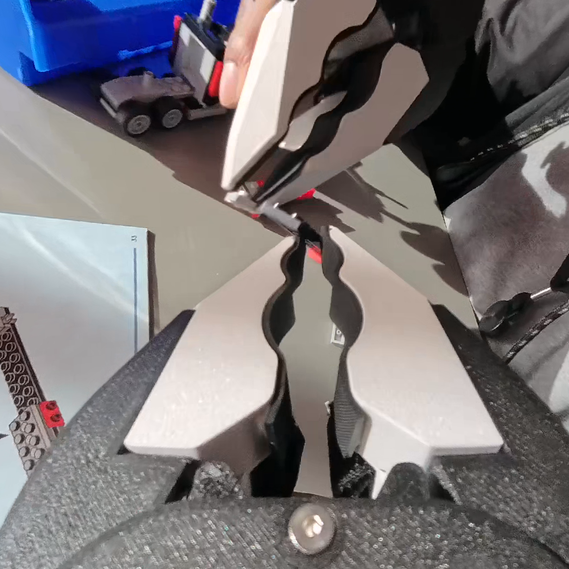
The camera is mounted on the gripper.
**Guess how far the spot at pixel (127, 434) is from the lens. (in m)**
0.069 metres

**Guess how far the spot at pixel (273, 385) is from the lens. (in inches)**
3.0 inches

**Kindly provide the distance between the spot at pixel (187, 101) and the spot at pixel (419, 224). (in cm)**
21.8 centimetres

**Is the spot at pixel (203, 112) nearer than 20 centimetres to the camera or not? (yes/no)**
No

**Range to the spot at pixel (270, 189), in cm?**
13.9 centimetres

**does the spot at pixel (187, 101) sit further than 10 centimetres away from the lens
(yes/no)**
Yes

